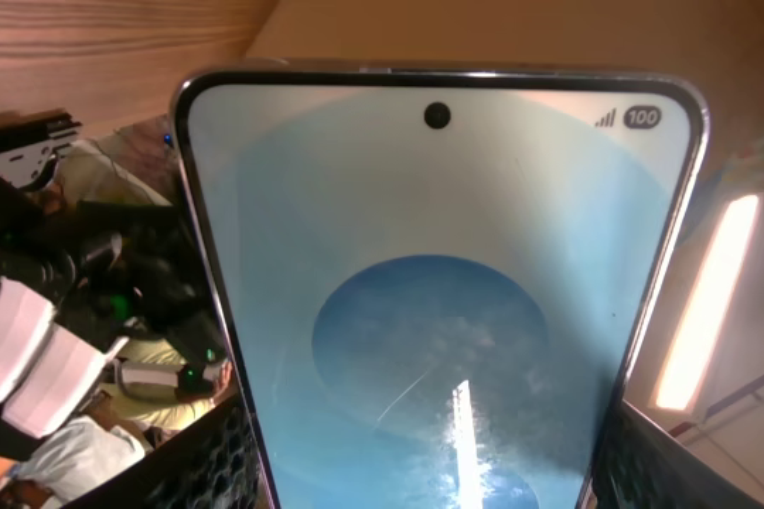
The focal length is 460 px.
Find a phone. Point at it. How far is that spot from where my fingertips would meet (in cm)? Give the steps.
Where the fingertips would meet: at (423, 418), depth ≈ 9.5 cm
Phone: at (437, 209), depth ≈ 6.7 cm
Forward = object depth − fingertip depth = 6.7 − 9.5 = -2.8 cm
Right of the fingertips ≈ 0.2 cm
Down from the fingertips ≈ -4.0 cm
Distance = √(forward² + right² + down²) = √((-2.8)² + 0.2² + (-4.0)²) = 4.9 cm
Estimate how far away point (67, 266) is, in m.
0.40
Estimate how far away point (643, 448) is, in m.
0.07
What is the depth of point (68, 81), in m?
0.48
